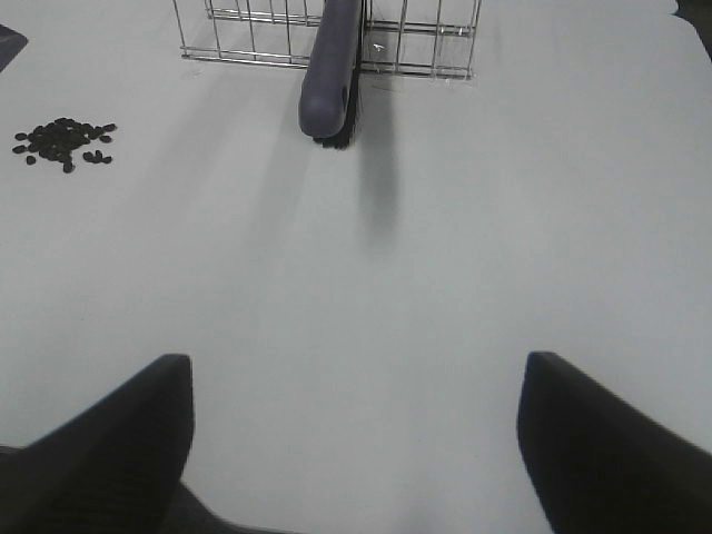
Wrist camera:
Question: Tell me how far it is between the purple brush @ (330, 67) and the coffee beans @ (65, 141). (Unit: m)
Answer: 0.28 meters

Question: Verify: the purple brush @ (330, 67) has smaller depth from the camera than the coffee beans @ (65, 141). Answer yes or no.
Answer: Yes

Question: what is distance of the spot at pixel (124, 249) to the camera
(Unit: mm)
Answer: 422 millimeters

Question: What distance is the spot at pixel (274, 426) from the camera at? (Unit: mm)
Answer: 341 millimeters

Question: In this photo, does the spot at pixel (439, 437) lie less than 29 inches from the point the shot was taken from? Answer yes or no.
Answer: Yes

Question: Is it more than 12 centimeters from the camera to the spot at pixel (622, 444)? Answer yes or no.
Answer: No

